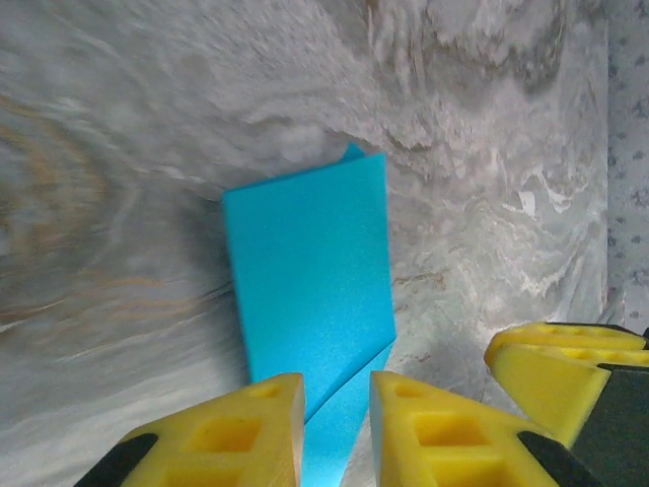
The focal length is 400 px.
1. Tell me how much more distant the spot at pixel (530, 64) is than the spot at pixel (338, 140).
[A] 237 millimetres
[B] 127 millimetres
B
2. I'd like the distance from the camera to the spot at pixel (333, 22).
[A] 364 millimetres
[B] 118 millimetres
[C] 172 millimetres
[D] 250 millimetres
C
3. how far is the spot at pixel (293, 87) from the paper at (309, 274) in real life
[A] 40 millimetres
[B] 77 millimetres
B
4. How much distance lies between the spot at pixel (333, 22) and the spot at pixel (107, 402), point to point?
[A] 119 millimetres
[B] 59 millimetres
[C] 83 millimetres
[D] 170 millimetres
D
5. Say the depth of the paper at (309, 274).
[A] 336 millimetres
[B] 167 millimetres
B
